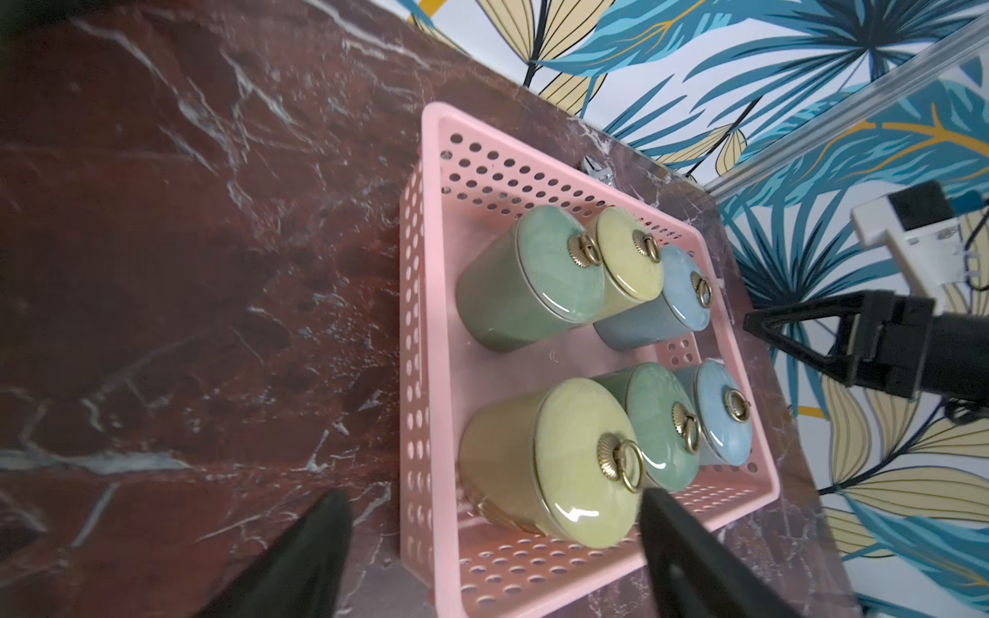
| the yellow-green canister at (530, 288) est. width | 75 millimetres |
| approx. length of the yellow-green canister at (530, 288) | 108 millimetres |
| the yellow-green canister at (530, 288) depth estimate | 210 millimetres |
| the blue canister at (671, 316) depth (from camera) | 305 millimetres |
